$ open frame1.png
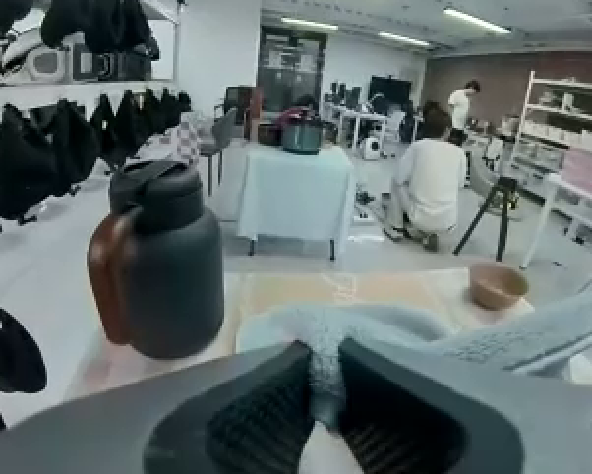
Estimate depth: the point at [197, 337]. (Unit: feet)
1.1
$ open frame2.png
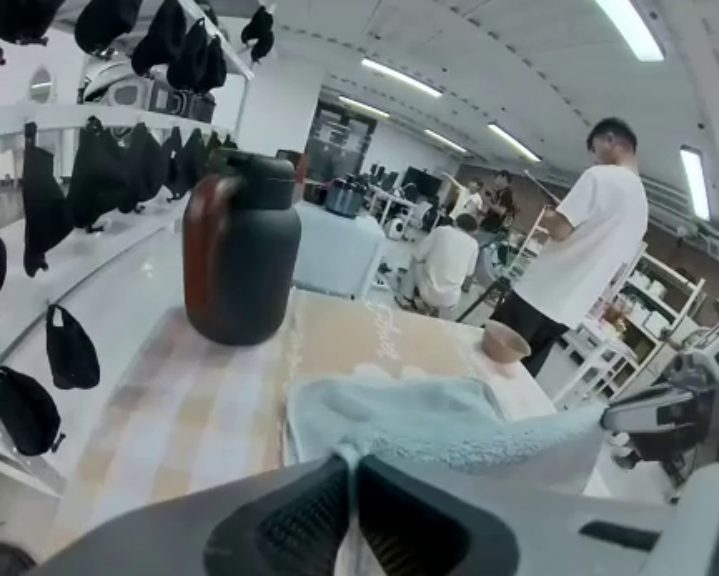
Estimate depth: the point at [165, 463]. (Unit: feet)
0.5
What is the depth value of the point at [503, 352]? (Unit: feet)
1.5
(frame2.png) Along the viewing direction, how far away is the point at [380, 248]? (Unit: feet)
5.6
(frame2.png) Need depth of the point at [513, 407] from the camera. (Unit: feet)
1.2
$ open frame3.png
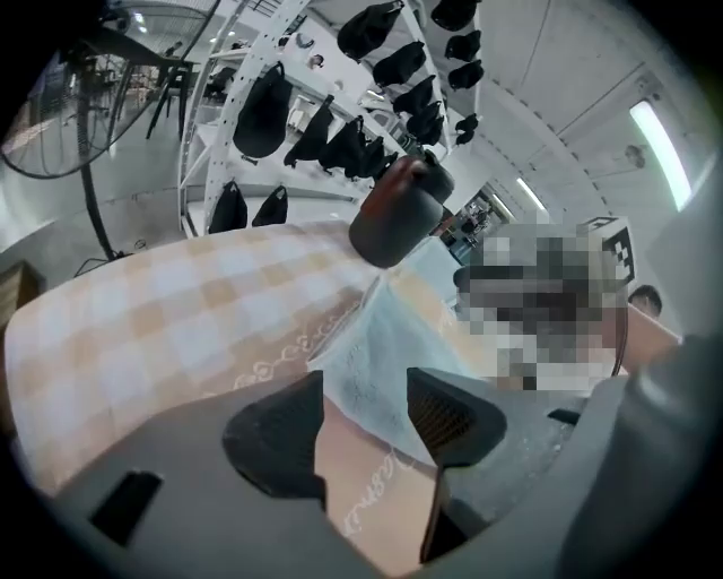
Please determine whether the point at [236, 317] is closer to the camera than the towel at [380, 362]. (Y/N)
Y
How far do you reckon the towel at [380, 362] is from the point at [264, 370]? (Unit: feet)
0.4
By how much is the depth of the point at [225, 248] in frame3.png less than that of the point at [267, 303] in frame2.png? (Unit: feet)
0.4
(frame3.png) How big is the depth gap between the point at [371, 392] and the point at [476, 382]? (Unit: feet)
0.4
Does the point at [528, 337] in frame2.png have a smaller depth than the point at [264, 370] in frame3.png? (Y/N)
N
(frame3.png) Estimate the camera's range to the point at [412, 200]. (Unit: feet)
0.8
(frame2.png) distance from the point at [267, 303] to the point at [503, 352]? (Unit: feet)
1.5
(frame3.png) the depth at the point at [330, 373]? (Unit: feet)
0.5
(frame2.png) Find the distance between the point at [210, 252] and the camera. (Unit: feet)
0.6
